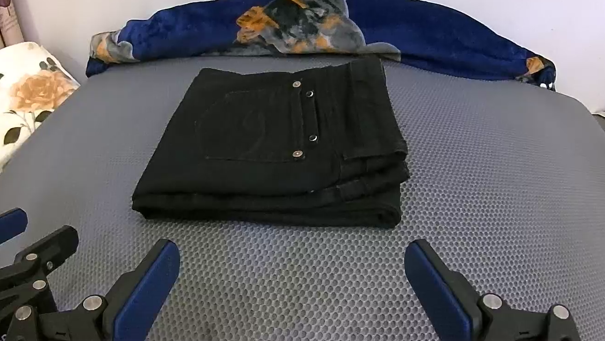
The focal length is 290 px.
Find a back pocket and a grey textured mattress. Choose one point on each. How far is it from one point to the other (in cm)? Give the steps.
Back pocket: pixel (259, 125), depth ≈ 30.1 cm
Grey textured mattress: pixel (287, 336), depth ≈ 17.5 cm
Gap across the image ≈ 16.5 cm
Depth gap = 30.1 − 17.5 = 12.6 cm
Straight-line distance = √(gap across the image² + depth gap²) = √(16.5² + 12.6²) = 20.8 cm
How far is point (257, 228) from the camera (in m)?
0.242
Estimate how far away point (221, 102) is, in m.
0.333
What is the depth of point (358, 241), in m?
0.227
